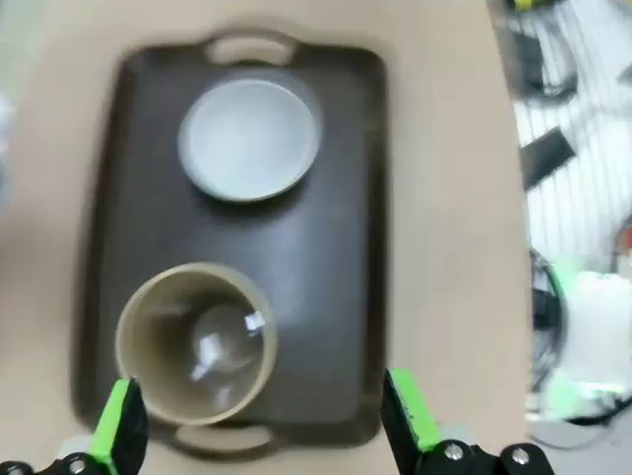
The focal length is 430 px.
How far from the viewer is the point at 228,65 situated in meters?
0.44

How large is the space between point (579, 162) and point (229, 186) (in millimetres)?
572

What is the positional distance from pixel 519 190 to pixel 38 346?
0.54m

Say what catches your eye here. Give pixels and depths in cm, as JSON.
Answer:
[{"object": "tan cup", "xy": [196, 343], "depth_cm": 37.7}]

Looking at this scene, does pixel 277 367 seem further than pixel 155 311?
Yes

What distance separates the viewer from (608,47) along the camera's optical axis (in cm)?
68.4

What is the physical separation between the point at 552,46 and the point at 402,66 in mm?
421

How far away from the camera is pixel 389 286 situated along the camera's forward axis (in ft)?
1.26

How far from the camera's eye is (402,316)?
406mm

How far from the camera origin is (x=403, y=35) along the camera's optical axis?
0.47 m

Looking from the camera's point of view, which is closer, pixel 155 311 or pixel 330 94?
pixel 155 311

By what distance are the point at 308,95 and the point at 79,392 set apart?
374mm

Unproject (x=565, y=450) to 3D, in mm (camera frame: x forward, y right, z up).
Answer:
(504, 366, -300)

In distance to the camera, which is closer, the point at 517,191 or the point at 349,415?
the point at 349,415

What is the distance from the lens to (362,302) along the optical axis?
40.0 cm

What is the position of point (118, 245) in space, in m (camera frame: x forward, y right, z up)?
(0.395, -0.193, -0.006)

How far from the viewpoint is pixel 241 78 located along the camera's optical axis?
1.446 feet

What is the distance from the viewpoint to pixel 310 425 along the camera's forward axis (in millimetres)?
372
